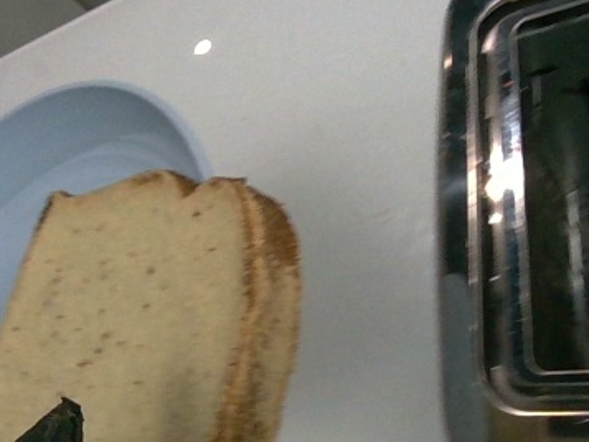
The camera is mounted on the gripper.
The bread at 150,353 lies roughly 7.1 centimeters from the fingertips.
